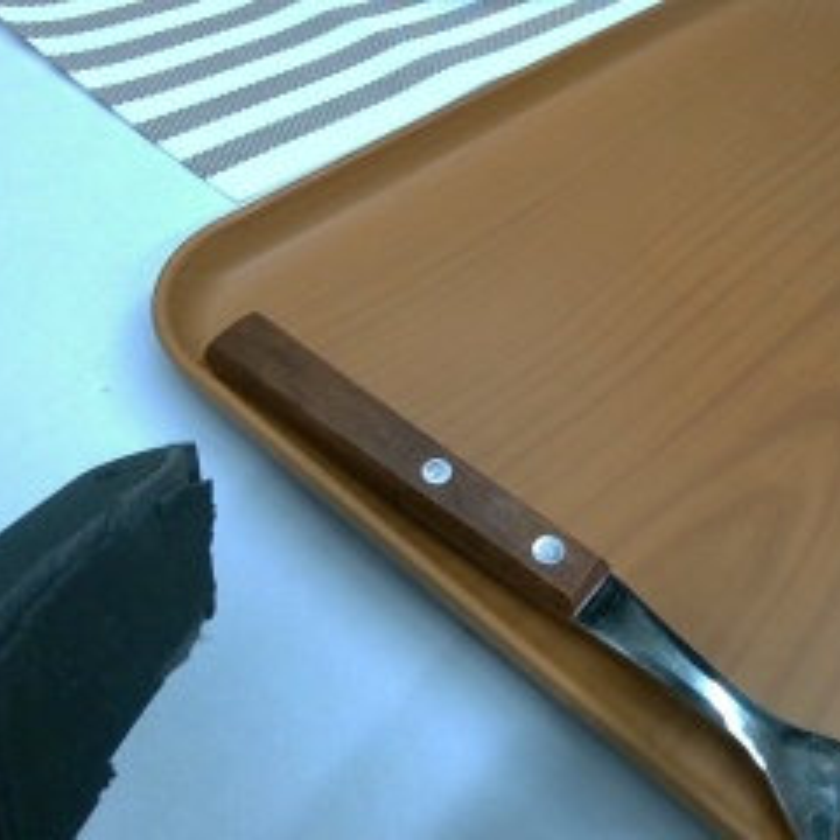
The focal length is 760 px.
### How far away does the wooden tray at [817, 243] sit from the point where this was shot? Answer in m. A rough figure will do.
0.24 metres

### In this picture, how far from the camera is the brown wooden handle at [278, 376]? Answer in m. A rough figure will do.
0.16 metres

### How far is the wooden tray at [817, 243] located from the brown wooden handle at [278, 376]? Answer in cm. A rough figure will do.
17 centimetres

